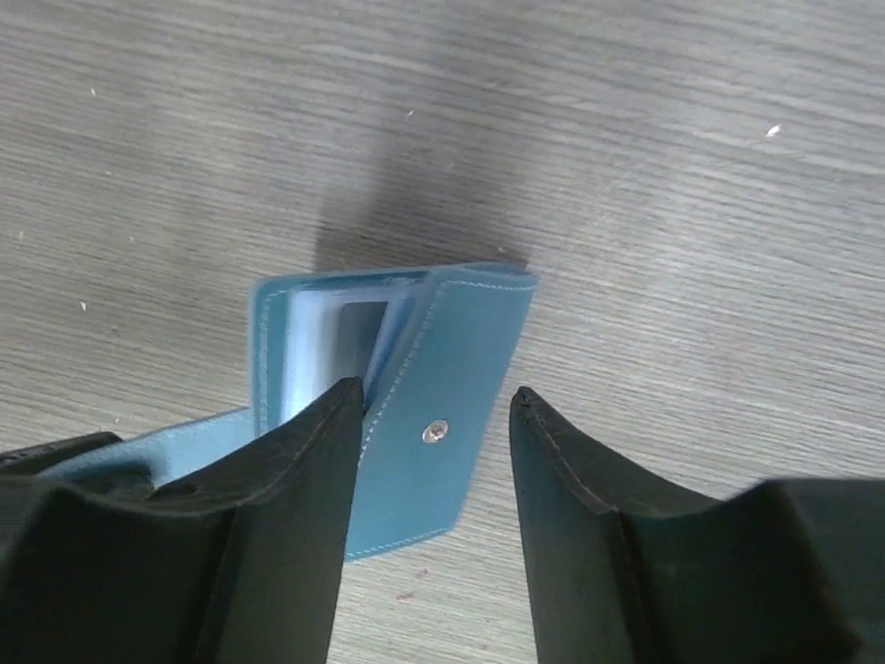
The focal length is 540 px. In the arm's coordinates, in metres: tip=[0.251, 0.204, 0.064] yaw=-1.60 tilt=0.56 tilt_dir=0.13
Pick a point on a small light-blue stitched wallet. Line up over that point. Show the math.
Small light-blue stitched wallet: pixel (429, 335)
Spot straight below the gripper: (434, 396)
Offset right in the picture ≈ -0.002 m
Offset up in the picture ≈ 0.019 m
Picture right, in the arm's axes = (cos(yaw), sin(yaw)) = (cos(-1.60), sin(-1.60)) = (-0.029, -1.000)
Picture up, in the arm's axes = (-sin(yaw), cos(yaw)) = (1.000, -0.029)
Move = offset right × picture right + offset up × picture up = -0.002 × (-0.029, -1.000) + 0.019 × (1.000, -0.029) = (0.019, 0.001) m
Target = tip + move = (0.251, 0.204) + (0.019, 0.001) = (0.270, 0.205) m
Distance to move = √(0.019² + 0.001²) = 0.019 m
Lined up before the move (within 0.02 m)? 0.019 < 0.02, so yes
